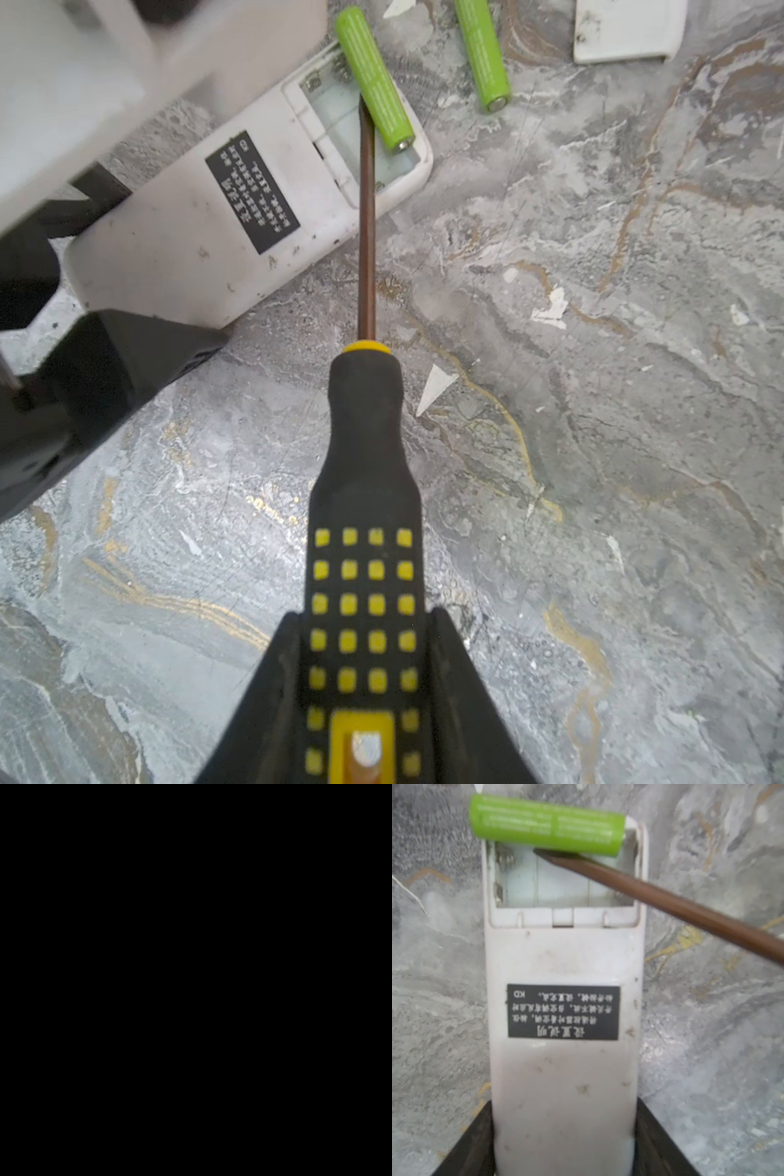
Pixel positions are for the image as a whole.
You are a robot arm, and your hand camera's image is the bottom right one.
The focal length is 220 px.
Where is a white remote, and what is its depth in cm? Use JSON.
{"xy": [561, 954], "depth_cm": 7.0}
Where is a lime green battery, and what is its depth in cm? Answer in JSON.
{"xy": [547, 825], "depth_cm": 6.1}
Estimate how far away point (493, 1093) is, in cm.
7.9
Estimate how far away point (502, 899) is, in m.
0.08
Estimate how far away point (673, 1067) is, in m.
0.09
